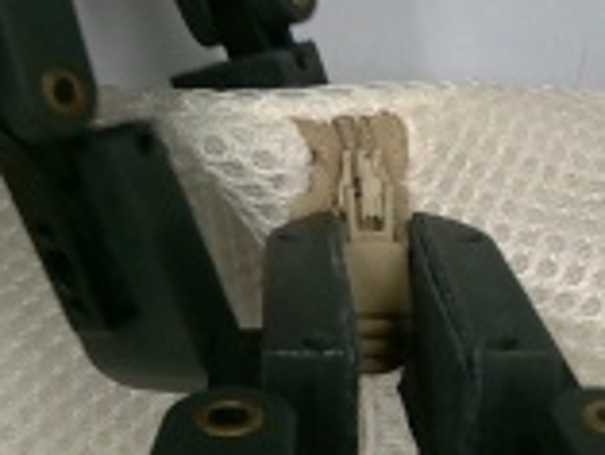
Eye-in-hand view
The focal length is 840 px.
camera-nearest of the point at (283, 229) and the point at (279, 79):
The point at (283, 229).
camera-nearest of the point at (202, 190) and the point at (260, 433):
The point at (260, 433).
camera-nearest of the point at (341, 375) and the point at (121, 279):
The point at (341, 375).
3D dist the point at (283, 229) to the point at (279, 79):
2 in.
camera-to-point at (25, 25) distance:
4 in.
